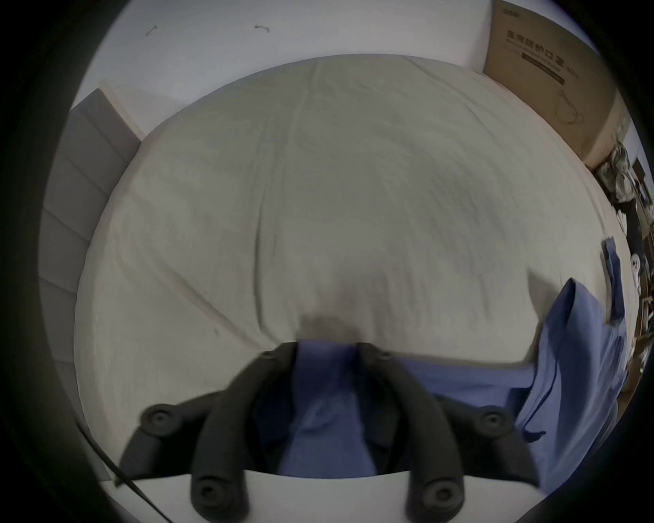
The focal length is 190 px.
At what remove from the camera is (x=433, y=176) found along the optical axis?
14.4 centimetres

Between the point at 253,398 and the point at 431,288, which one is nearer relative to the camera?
the point at 253,398

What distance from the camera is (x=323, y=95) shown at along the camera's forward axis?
23.0 centimetres

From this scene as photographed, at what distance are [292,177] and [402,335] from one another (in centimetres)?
15.1

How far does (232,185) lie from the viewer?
167mm

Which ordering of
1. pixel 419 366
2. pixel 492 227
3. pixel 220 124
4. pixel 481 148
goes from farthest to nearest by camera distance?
pixel 220 124
pixel 481 148
pixel 492 227
pixel 419 366

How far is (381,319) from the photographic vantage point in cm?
10.9

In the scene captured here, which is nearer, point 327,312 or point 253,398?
point 253,398

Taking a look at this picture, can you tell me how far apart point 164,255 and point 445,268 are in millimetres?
243

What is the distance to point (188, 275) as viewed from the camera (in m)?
0.134

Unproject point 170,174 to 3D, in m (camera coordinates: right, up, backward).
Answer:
(-0.232, 0.131, -0.205)

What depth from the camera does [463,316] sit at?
10.2 cm

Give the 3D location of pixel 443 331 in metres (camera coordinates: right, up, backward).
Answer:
(0.072, -0.043, -0.101)

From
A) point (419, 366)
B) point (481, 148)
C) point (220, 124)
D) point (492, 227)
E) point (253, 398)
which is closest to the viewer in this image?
point (253, 398)

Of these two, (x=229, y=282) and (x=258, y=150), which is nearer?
(x=229, y=282)

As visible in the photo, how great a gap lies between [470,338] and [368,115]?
254 millimetres

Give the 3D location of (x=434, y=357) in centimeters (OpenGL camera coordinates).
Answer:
(6.4, -5.7, -9.6)

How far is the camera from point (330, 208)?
0.141 metres

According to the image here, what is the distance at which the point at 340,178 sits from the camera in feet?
0.498

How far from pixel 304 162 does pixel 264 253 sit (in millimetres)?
95

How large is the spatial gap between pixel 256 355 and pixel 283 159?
6.79 inches

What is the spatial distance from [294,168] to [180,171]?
18.7 centimetres

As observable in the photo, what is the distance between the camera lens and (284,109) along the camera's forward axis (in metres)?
0.222
